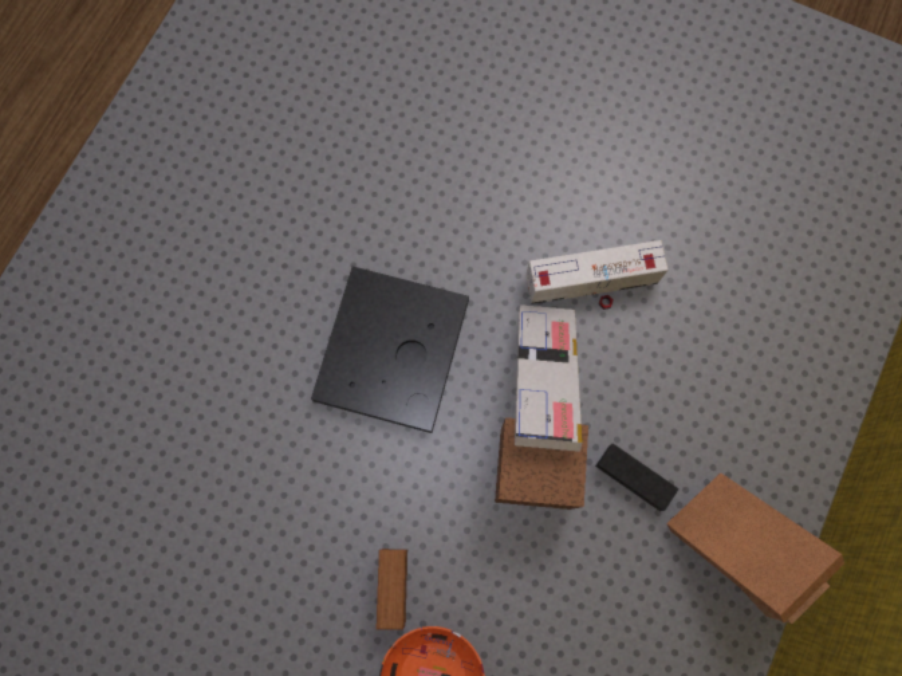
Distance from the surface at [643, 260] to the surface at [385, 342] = 10.3 inches
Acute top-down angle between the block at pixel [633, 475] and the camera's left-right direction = 36°
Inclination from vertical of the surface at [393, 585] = 90°
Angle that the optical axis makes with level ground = 76°
